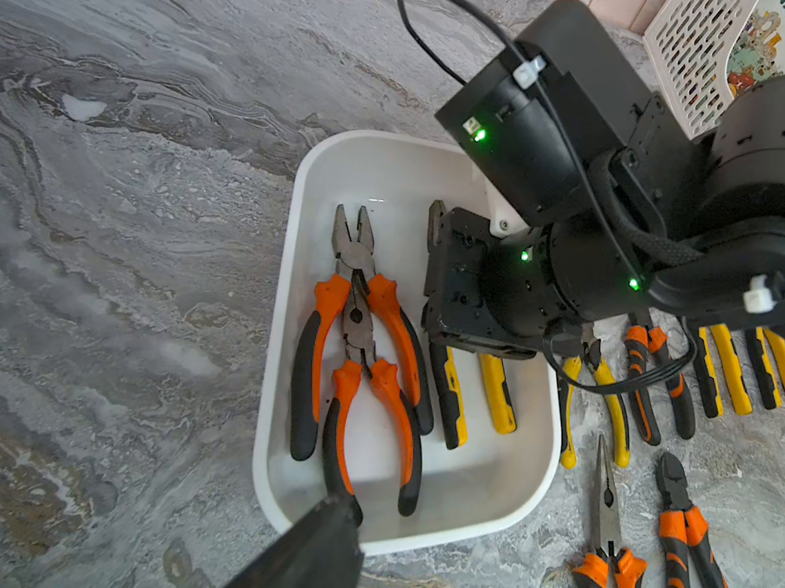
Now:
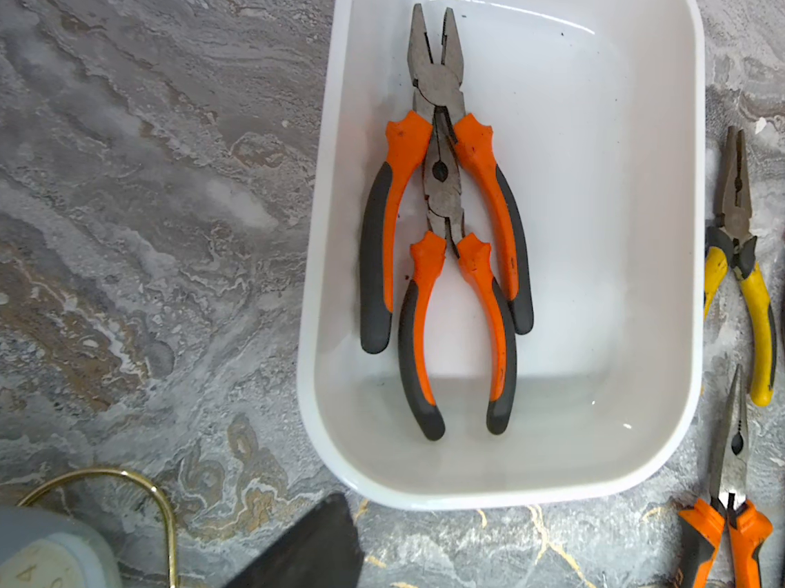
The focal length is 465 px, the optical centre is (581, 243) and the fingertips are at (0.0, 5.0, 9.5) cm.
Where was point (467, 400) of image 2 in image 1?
[380, 497]
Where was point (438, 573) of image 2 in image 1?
out of view
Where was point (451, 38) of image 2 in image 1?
[364, 225]
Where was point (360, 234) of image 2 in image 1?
[293, 366]
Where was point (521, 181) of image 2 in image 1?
[419, 318]
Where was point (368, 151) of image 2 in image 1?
[301, 307]
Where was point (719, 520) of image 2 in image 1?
[604, 565]
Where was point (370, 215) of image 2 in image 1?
[300, 352]
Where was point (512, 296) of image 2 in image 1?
[416, 403]
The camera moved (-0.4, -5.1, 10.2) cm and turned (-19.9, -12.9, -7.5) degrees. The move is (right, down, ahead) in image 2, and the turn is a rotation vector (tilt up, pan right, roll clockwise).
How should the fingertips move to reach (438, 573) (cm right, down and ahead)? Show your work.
In image 1: out of view, so can't triangulate
Depth by eye ~ 22.7 cm
Right of the camera ~ -7.0 cm
Down from the camera ~ 15.1 cm
From the fingertips = (right, down, depth) - fingertips = (-7.0, 15.1, 22.7) - (0.0, 5.0, 9.5) = (-7.0, 10.1, 13.2) cm
Between the fingers? no
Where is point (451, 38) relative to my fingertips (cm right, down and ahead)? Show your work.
In image 1: (364, 225)
Lens distortion: small
Corrected for the turn = (364, 225) rotated by (19.9, 12.9, 7.5) degrees = (484, 39)
Disparity in x = 484 - 451 = 33 px
Pixels from centre = 484 - 581 = -97 px
Depth = (focal length * move right - pixels from centre * move ahead) / disparity = (465 * (-0.4) - (-97) * 10.2) / 33 = (-186 - (-989.4)) / 33 = 803.4 / 33 = 24.3 cm
Right of the camera ~ -6.8 cm
Down from the camera ~ -10.0 cm
From the fingertips = (right, down, depth) - fingertips = (-6.8, -10.0, 24.3) - (0.0, 5.0, 9.5) = (-6.8, -15.0, 14.8) cm
Between the fingers? no
